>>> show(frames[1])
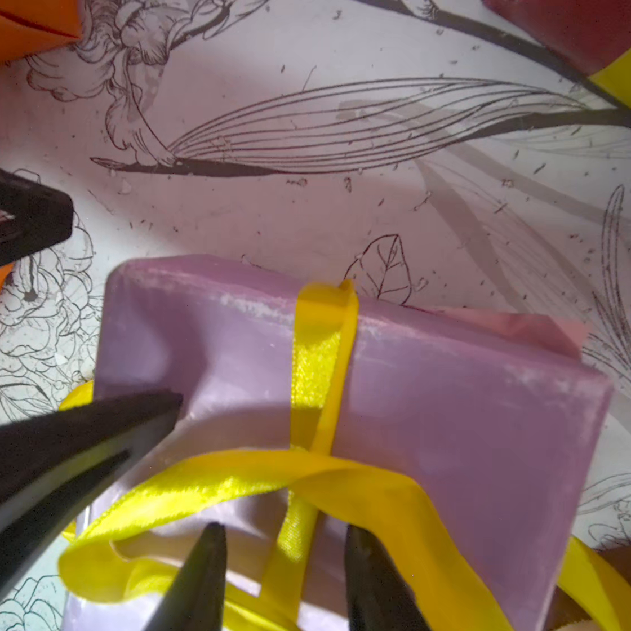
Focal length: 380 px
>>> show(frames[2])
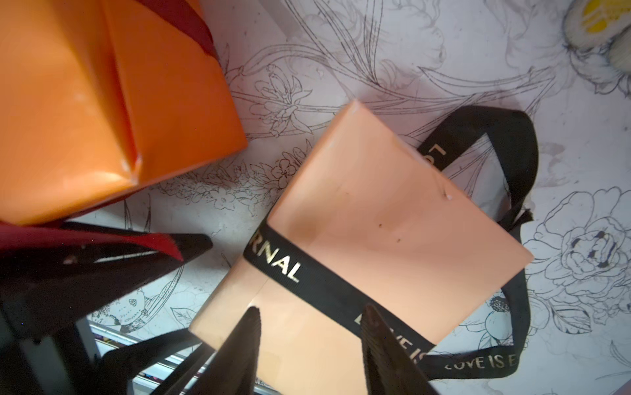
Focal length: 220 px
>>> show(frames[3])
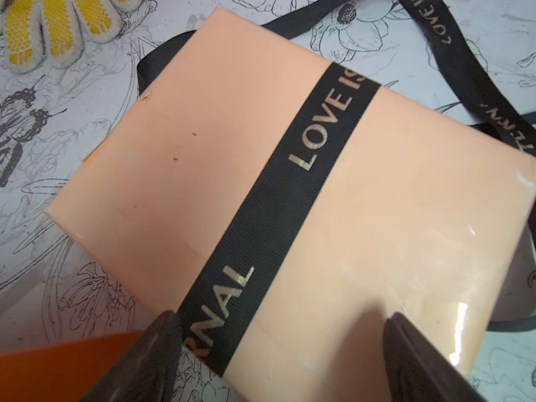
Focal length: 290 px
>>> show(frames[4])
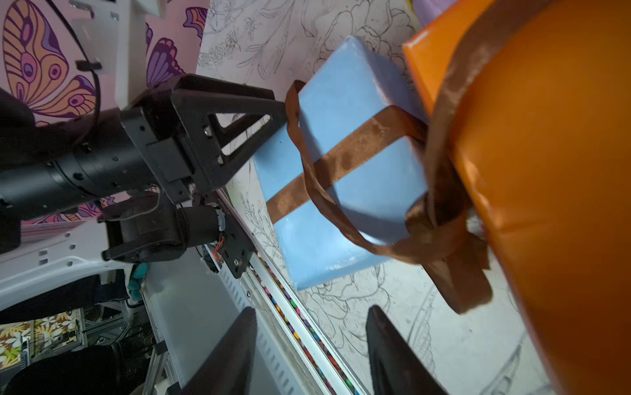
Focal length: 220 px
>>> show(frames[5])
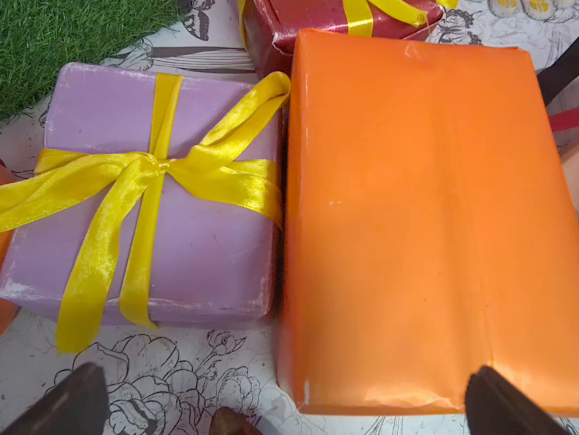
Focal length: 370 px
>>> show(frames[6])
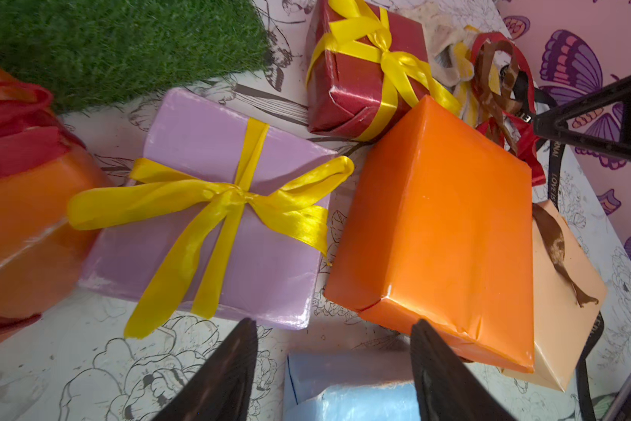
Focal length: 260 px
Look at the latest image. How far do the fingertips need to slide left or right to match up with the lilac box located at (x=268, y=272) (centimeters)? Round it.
Left: 4 cm
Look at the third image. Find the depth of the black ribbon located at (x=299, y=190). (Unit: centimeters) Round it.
11 cm
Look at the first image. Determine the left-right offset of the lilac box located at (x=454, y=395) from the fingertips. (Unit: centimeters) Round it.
Right: 4 cm
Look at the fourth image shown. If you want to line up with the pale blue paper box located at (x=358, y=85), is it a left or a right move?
Right
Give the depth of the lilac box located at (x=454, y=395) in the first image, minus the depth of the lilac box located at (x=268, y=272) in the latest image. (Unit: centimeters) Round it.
-7 cm
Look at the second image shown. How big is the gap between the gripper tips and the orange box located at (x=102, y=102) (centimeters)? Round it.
10 cm
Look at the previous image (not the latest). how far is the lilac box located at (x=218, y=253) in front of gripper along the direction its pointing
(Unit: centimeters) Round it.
9 cm
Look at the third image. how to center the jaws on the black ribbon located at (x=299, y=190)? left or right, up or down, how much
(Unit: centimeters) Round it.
Right: 1 cm / up: 3 cm
